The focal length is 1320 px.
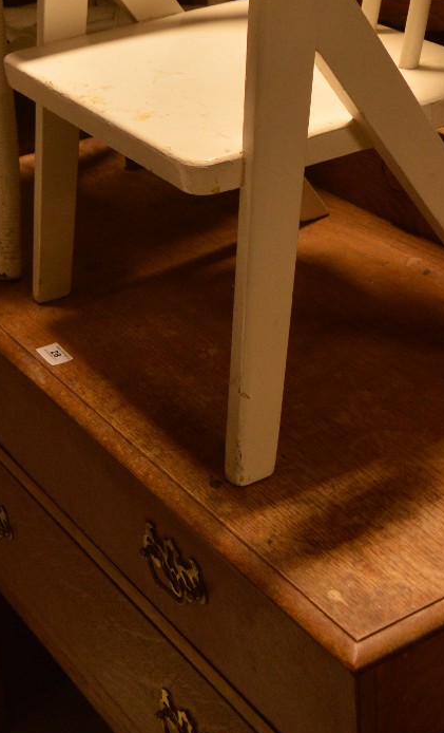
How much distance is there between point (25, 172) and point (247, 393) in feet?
2.46

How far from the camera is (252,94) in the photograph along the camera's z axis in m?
0.97

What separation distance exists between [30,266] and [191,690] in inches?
20.7

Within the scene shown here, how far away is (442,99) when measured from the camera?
44.7 inches

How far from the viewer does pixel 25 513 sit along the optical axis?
1.52 meters

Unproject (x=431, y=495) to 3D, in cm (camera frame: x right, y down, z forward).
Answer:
(17, 10, 107)

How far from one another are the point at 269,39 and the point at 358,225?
588mm

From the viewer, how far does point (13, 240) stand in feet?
4.76

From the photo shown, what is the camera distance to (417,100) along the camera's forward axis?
1.08 meters

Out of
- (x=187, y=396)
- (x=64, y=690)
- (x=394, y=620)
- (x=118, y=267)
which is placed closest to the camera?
(x=394, y=620)

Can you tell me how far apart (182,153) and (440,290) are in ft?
1.37

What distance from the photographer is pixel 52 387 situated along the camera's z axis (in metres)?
1.26

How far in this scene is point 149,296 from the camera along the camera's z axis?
1413 millimetres

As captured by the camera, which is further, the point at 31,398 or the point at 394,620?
the point at 31,398

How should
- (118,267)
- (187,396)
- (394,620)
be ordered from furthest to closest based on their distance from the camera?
(118,267)
(187,396)
(394,620)

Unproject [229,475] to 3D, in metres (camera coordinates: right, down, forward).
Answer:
(0.01, 0.09, 1.10)

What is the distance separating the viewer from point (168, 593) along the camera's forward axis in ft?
4.01

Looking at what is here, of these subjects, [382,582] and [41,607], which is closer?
[382,582]

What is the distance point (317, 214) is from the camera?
1.53 meters

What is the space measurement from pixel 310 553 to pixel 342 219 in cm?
61

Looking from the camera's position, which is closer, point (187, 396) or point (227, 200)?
point (187, 396)

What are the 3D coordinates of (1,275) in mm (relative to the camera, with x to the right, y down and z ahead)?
(-242, -101, 1464)

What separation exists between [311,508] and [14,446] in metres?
0.51
